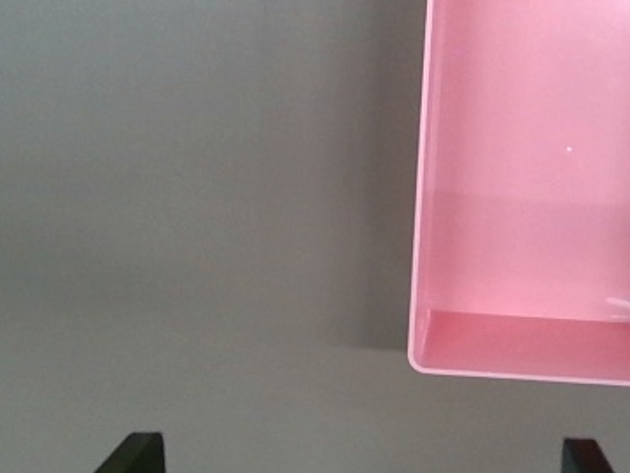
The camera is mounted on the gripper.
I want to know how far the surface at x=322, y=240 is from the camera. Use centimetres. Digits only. 60.1
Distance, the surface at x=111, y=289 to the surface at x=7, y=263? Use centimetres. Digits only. 9.7
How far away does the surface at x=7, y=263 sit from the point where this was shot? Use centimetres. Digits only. 66.1
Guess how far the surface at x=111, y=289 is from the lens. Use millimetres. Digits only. 650
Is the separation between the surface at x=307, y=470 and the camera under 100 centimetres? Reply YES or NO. YES.
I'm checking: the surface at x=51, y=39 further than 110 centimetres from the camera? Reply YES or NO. NO.
